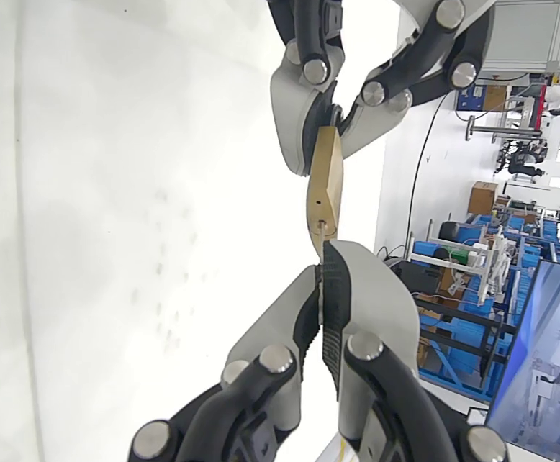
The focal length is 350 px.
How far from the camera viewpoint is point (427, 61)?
12.8 centimetres

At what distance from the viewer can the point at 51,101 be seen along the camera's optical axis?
0.183 metres

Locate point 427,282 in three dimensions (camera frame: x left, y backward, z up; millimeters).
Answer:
(-1074, -2368, -363)

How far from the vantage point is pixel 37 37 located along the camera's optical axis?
0.173 metres

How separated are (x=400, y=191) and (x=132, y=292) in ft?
8.955

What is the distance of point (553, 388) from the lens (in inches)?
76.42

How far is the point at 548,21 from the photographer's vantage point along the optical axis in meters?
2.391

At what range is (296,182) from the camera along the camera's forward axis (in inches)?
13.89

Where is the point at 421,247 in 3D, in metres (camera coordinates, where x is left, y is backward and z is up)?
(-1.399, -3.246, -0.156)

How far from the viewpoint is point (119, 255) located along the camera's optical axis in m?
0.226

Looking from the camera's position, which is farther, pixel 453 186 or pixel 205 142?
pixel 453 186

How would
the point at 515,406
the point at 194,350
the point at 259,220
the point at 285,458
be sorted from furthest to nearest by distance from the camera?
the point at 515,406 → the point at 285,458 → the point at 259,220 → the point at 194,350

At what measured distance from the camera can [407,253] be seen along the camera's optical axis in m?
3.145

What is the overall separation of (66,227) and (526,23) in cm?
340.9

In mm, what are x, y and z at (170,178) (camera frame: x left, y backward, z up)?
(74, -244, 36)

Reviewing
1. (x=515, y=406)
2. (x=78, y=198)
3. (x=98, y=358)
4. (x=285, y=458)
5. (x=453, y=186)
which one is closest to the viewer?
(x=78, y=198)

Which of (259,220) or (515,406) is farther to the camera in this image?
(515,406)

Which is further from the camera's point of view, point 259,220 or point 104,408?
point 259,220

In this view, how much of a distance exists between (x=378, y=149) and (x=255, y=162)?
9.70 inches

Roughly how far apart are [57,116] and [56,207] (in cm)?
4.8

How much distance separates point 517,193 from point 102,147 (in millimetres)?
7484

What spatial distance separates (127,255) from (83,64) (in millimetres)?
112

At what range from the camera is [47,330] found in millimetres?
200
